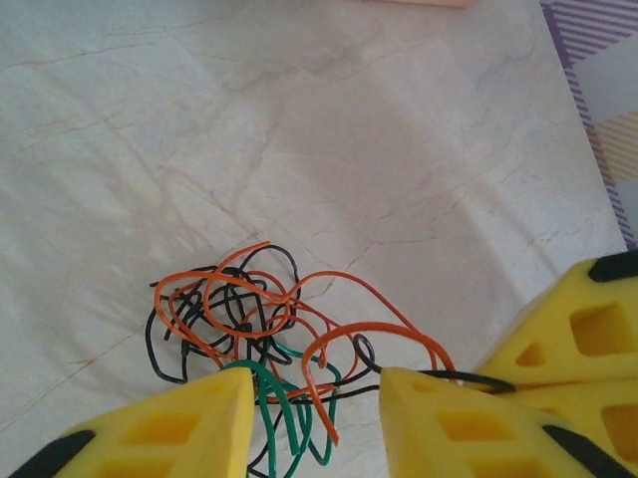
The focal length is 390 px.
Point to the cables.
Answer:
(249, 319)

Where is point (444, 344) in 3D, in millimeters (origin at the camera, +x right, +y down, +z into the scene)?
(92, 73, 274)

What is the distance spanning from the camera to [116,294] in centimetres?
16.8

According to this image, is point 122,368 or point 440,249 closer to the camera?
point 122,368

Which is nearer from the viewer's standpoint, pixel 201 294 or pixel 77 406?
pixel 77 406

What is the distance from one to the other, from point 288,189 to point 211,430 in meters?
0.173

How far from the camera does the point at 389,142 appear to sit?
27.9 cm

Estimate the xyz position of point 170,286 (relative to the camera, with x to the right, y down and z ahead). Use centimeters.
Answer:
(-6.6, 2.1, 18.1)

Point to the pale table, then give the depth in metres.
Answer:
[348, 120], 0.262 metres

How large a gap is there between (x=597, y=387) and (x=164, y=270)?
0.536 ft

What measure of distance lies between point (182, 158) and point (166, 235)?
4.0 centimetres

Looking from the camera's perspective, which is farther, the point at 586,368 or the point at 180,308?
the point at 180,308

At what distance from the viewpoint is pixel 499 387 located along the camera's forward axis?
8.2 centimetres

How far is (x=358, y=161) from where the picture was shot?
0.260 metres

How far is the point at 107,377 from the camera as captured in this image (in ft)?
0.527

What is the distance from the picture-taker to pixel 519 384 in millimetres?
82

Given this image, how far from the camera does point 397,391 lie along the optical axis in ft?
0.251

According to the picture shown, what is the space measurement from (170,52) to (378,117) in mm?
143

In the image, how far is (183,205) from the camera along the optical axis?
0.191 metres
